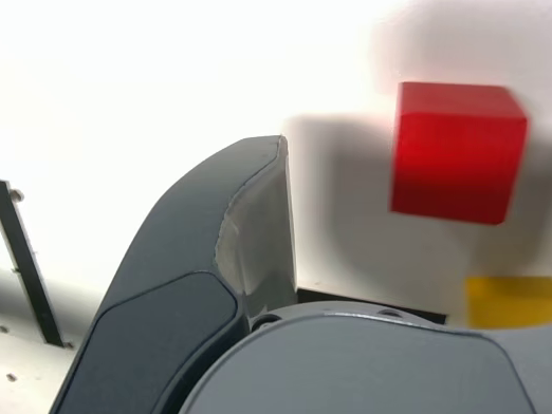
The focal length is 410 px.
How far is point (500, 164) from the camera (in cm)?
13.5
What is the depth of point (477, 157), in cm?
13.6
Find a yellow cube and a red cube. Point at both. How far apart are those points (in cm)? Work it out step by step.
Yellow cube: pixel (500, 301), depth ~ 18.9 cm
Red cube: pixel (460, 132), depth ~ 13.4 cm
Difference across the image ~ 8.3 cm
Depth difference = 18.9 - 13.4 = 5.5 cm
Total distance = sqrt(difference across the image**2 + depth difference**2) = sqrt(8.3**2 + 5.5**2) = 10.0 cm
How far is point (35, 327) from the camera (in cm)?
32.2
